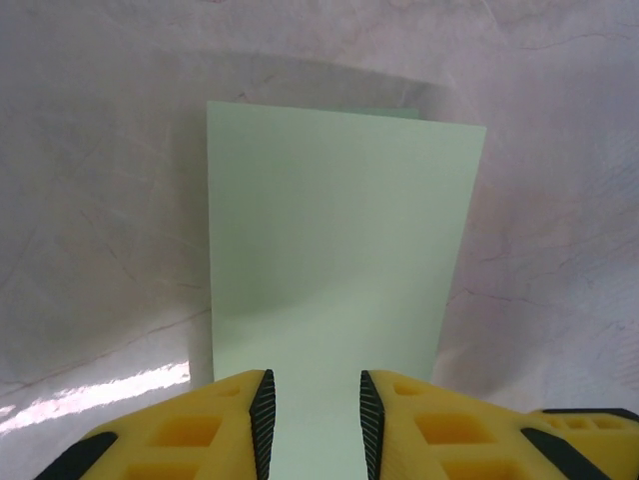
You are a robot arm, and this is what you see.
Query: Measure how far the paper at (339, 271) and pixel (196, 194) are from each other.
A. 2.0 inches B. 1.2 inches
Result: A. 2.0 inches
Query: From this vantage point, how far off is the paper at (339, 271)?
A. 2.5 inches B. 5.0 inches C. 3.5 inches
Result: B. 5.0 inches
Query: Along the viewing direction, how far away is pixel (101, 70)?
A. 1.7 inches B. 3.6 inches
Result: B. 3.6 inches
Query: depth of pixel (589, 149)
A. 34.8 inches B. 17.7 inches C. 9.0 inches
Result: C. 9.0 inches
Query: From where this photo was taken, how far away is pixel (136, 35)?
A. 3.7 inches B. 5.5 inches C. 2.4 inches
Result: A. 3.7 inches
